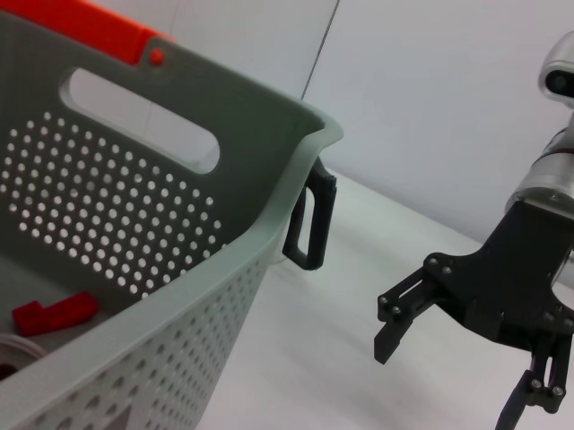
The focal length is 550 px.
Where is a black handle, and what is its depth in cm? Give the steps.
Location: (321, 183)
Edge pixels: (300, 266), (325, 168)
Span in the image = sqrt((325 - 300)^2 + (266 - 168)^2) = 101 px
Physical span: about 9.4 cm
Depth = focal length * physical span / span in the image = 550 * 9.4 / 101 = 51.2 cm
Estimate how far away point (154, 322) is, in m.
0.144
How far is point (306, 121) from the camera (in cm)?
27.6
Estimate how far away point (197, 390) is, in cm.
25.5
